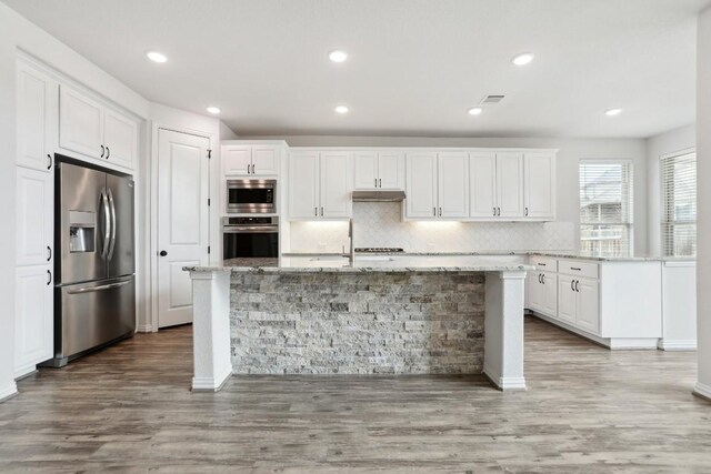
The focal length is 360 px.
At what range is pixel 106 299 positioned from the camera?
3.48m

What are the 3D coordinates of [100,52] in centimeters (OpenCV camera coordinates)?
(-215, -155, 302)

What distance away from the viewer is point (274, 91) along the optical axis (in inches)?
148

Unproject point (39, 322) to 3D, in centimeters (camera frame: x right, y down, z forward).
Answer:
(-250, 68, 284)

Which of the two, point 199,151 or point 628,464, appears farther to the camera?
point 199,151

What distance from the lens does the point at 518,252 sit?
16.8 feet

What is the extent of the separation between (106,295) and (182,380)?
4.68ft

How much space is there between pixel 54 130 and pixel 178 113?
1.51m

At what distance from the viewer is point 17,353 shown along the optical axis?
265 cm

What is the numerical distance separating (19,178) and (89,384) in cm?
161

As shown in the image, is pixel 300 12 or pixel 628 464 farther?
pixel 300 12

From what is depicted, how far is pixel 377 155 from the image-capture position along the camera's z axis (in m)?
5.10

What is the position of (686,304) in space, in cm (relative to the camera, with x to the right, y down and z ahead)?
(322, 66, 350)

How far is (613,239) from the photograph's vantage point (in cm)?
557

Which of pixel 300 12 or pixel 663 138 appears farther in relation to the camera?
pixel 663 138

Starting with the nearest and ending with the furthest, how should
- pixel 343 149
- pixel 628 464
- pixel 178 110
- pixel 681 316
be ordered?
pixel 628 464
pixel 681 316
pixel 178 110
pixel 343 149

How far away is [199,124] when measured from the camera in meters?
4.48

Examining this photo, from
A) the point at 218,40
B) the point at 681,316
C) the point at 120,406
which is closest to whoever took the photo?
the point at 120,406

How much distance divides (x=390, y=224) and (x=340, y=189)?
950mm

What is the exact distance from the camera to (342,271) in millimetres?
2334

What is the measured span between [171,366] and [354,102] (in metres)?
3.20

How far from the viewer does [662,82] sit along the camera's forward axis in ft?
11.7

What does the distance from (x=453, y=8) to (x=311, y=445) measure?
2.81 metres
